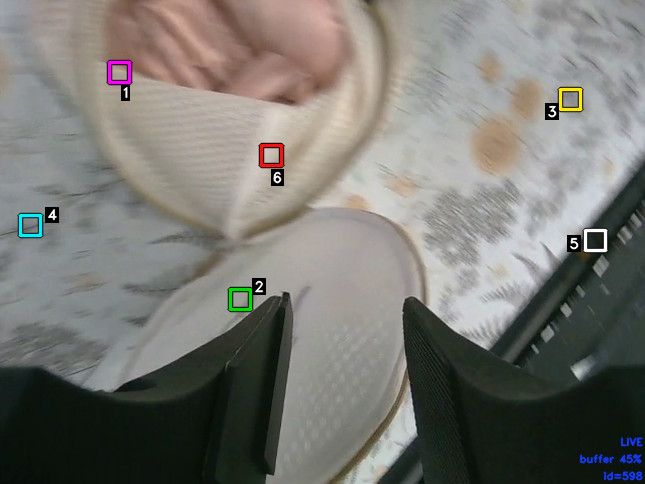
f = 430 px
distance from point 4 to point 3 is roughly 36.6 centimeters
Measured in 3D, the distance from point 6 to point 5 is 28.0 centimeters.
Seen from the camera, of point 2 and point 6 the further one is point 2.
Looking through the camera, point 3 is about 31.7 centimeters away.
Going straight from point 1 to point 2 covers 13.5 centimeters.
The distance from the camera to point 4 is 23.6 centimeters.
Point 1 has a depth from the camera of 19.9 centimeters.
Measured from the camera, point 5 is 34.1 centimeters away.
